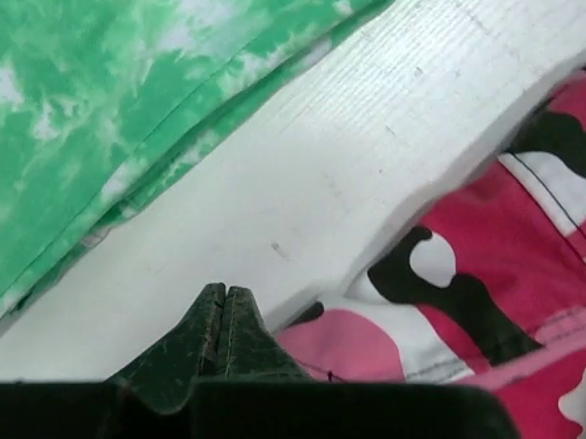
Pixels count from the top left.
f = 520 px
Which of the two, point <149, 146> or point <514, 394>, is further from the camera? Point <514, 394>
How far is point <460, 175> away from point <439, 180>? 0.011 meters
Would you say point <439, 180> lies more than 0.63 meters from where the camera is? Nope
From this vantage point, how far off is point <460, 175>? 0.277 meters
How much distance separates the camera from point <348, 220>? 0.282 meters
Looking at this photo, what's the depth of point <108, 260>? 0.290 meters
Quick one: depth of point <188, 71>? 0.240 meters
